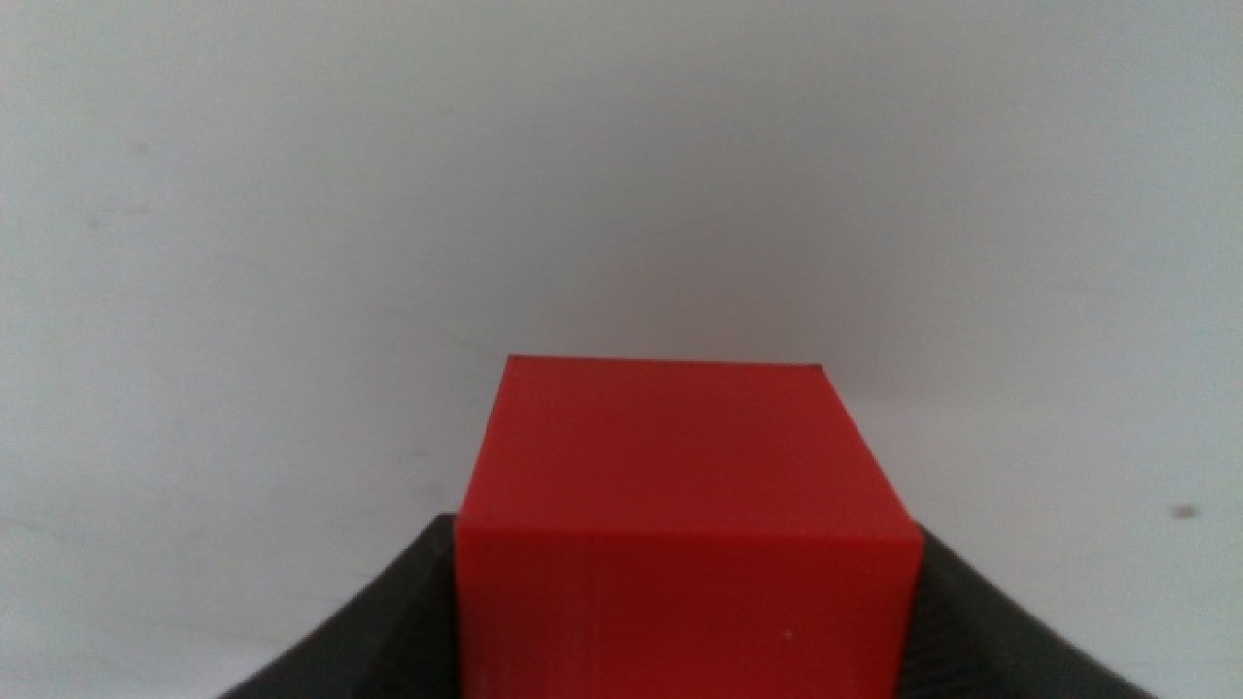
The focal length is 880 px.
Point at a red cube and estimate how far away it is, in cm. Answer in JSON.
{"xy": [692, 542], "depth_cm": 9.6}
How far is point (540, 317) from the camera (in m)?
0.18
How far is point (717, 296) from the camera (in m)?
0.18
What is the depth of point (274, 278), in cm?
17.9
